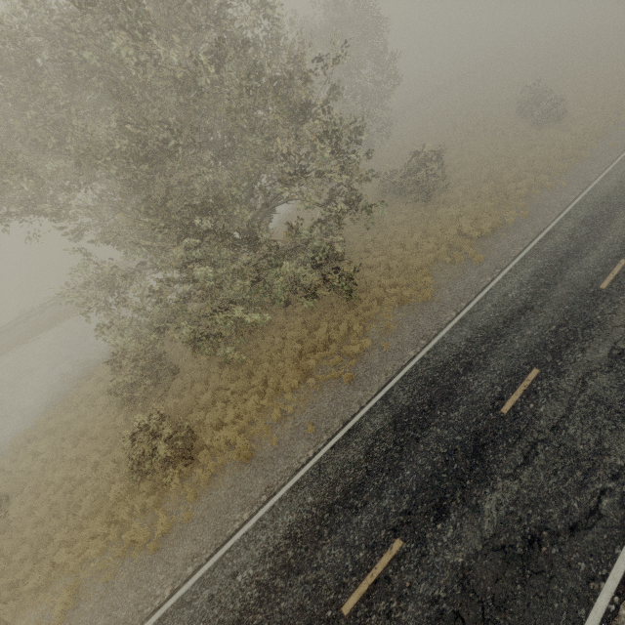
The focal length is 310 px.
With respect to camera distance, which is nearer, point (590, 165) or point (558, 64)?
point (590, 165)

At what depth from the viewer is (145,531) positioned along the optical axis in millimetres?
11023

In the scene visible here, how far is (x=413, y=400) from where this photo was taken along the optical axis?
38.3 ft

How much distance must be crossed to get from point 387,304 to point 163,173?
11.4 m

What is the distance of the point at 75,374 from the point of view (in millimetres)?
21234

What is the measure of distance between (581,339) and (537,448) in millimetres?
4863

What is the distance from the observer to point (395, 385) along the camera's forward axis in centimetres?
1248

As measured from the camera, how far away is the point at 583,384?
10.2 metres

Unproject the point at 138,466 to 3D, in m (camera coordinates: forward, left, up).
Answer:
(12.48, 6.96, -6.14)

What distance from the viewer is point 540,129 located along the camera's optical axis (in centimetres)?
2691

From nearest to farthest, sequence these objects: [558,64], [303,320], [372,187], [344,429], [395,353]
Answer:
[344,429] < [395,353] < [303,320] < [372,187] < [558,64]

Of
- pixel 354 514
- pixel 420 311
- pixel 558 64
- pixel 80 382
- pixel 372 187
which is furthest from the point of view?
pixel 558 64

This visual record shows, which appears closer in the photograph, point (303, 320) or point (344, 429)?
point (344, 429)

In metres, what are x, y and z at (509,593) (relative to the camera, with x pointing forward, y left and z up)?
(7.32, -4.61, -6.58)

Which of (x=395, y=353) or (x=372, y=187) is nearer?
(x=395, y=353)

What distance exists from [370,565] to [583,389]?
8.59 meters

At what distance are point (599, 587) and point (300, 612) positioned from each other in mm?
7054

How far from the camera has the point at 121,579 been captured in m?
10.4

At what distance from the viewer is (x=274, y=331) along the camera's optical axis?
57.5 feet

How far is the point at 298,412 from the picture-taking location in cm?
1313
